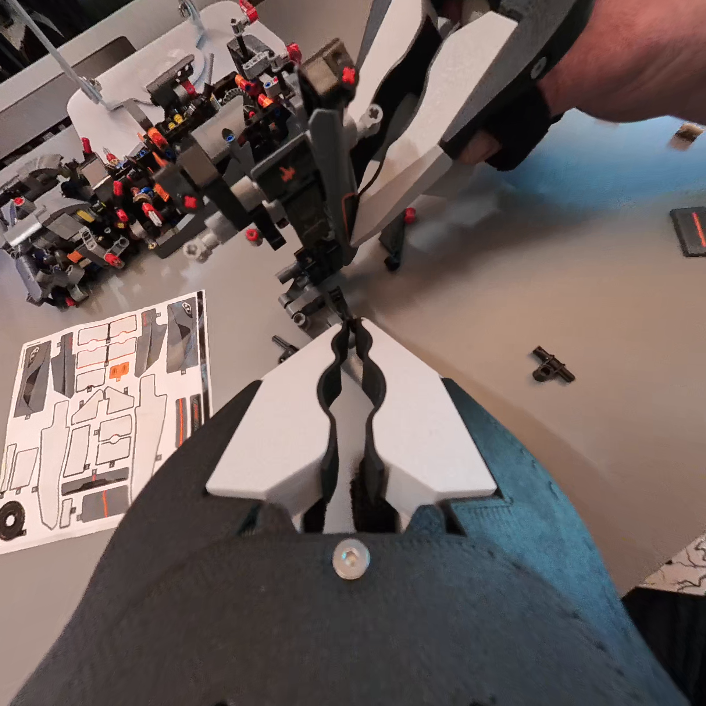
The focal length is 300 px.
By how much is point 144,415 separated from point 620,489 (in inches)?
10.91

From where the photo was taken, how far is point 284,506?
0.066 metres

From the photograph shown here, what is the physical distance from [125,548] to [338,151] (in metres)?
0.127

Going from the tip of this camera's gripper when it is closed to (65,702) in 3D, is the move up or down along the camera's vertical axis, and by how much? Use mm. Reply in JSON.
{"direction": "down", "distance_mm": 58}

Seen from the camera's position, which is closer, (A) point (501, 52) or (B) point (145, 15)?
(A) point (501, 52)

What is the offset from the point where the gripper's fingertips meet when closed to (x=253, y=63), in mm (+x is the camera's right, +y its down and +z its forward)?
(-82, -224, 94)

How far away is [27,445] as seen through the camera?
0.685 feet

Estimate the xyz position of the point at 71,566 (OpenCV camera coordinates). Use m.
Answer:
(-0.168, 0.128, 0.177)

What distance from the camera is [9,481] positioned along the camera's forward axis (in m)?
0.201

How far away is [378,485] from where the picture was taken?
0.239 ft

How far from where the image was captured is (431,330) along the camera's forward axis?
18.4 cm

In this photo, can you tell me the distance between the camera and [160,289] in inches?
9.16

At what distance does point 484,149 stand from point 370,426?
139mm

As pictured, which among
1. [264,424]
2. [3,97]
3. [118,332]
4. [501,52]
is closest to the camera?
[264,424]

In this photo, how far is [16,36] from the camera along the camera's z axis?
2.043m

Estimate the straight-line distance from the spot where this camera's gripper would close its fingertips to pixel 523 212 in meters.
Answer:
0.146

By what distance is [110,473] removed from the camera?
7.50 inches

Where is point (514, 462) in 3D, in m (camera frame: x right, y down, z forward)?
(0.038, 0.025, 0.069)

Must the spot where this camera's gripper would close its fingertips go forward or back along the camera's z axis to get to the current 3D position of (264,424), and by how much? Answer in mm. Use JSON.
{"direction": "back", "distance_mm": 73}

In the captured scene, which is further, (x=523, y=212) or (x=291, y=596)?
(x=523, y=212)

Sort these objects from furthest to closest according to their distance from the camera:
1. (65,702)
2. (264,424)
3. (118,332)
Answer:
(118,332) > (264,424) > (65,702)

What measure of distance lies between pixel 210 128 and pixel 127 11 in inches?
15.55

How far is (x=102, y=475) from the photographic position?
0.626ft

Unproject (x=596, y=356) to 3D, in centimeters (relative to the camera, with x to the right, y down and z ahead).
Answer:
(13.4, 0.2, 16.3)

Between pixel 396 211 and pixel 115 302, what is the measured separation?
23.1cm

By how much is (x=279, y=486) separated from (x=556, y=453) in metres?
0.151
